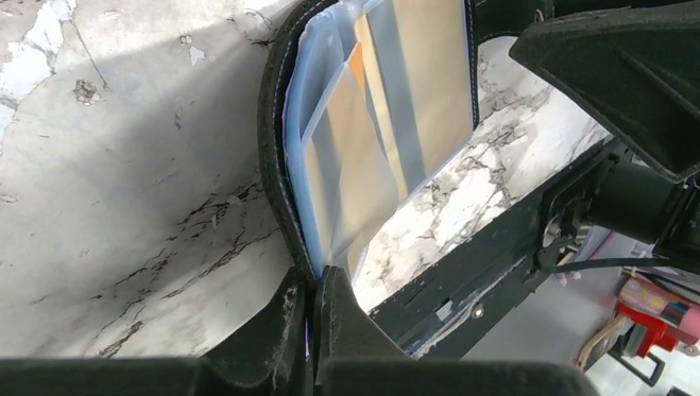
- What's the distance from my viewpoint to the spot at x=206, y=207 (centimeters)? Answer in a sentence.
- The spot at x=206, y=207 lies at roughly 14.8cm from the camera.
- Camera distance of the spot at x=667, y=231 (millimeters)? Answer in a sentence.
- Seen from the camera, the spot at x=667, y=231 lies at a depth of 367mm.
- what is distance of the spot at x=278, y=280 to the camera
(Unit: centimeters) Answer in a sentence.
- The spot at x=278, y=280 appears at a camera distance of 18.5cm.
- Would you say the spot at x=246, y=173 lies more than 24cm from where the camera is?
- No
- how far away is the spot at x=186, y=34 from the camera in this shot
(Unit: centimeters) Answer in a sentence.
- In camera coordinates, the spot at x=186, y=34 has a depth of 12.4cm.
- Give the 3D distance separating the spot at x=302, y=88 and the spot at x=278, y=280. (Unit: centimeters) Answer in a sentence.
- The vector from the spot at x=302, y=88 to the spot at x=278, y=280 has a length of 8.9cm.
